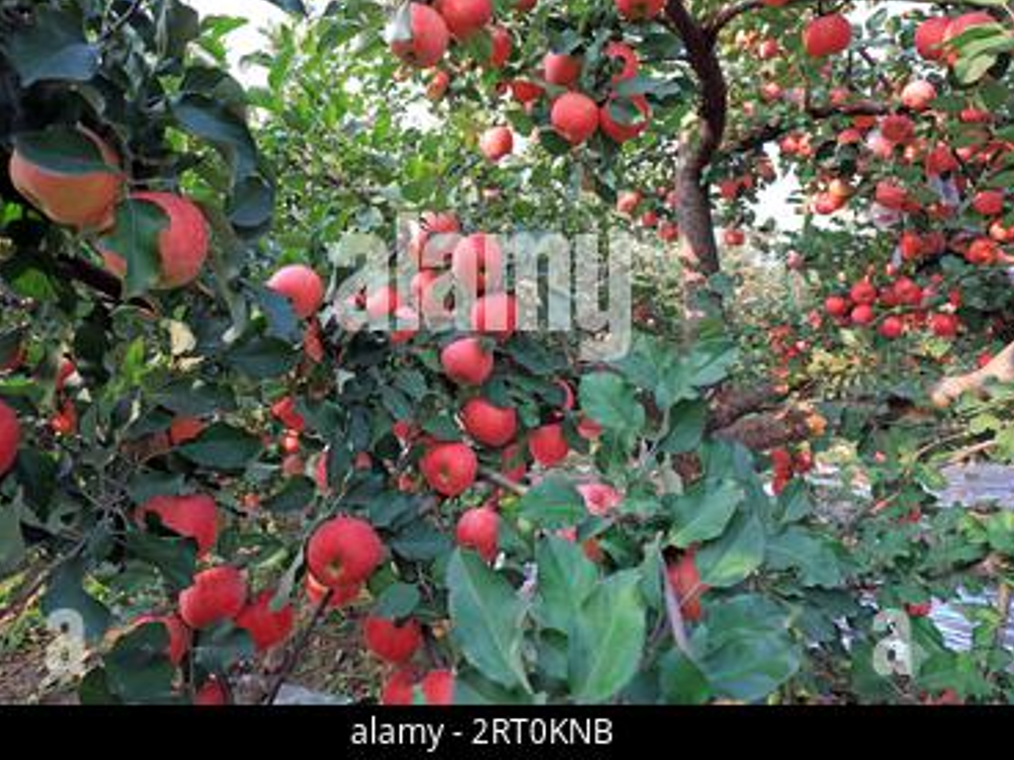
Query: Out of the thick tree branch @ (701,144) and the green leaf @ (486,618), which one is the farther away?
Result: The more distant is the thick tree branch.
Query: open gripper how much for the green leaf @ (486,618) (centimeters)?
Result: Around 4.1 centimeters, I'd say.
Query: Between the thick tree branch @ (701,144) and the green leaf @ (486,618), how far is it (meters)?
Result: 1.182 meters
